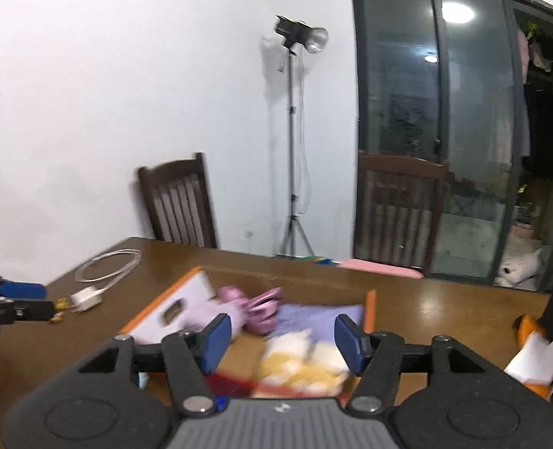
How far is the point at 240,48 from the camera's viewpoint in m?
1.444

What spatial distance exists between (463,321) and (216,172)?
1.259 metres

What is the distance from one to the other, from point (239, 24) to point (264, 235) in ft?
4.706

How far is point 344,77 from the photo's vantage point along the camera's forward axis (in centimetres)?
164.9

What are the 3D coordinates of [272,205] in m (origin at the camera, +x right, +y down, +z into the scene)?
(-0.031, -0.138, 2.113)

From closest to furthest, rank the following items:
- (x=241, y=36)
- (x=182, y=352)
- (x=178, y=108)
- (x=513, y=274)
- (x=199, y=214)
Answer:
(x=182, y=352) → (x=178, y=108) → (x=199, y=214) → (x=241, y=36) → (x=513, y=274)

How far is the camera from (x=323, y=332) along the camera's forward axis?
0.402 meters

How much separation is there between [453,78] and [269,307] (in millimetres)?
1933

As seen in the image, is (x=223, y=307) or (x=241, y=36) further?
(x=241, y=36)

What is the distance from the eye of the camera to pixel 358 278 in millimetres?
606

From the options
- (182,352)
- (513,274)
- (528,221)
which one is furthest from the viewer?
(528,221)

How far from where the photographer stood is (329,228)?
2012mm

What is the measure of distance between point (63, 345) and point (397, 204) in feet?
4.354

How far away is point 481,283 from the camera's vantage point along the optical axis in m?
1.736

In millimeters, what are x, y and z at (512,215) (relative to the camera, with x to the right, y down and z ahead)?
(1663, -115, 1517)

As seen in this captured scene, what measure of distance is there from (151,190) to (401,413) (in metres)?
0.984

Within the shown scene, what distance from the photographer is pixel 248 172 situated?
5.690 ft

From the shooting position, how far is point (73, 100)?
624mm

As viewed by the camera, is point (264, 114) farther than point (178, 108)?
Yes

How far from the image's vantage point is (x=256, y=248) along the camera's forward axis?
1929 mm

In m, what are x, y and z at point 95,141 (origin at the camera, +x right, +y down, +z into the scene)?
(-0.560, -0.273, 0.738)

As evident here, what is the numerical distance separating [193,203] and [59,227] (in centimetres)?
60.6

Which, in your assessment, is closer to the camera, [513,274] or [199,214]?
[199,214]
